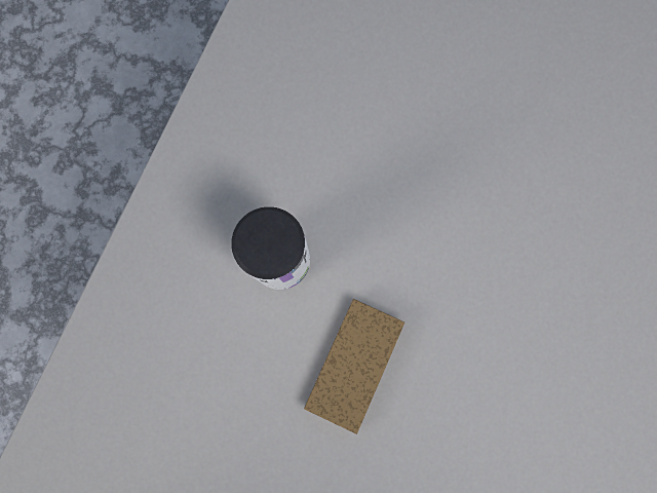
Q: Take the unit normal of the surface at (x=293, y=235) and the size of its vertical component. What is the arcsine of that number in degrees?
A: 89
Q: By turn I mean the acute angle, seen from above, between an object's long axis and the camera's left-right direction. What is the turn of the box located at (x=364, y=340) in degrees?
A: 65
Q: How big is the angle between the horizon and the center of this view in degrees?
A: 81
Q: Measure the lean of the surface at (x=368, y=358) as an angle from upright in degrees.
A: 90
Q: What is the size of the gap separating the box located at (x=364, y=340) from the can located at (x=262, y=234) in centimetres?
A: 6
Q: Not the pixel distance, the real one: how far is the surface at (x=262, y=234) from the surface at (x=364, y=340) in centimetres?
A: 17
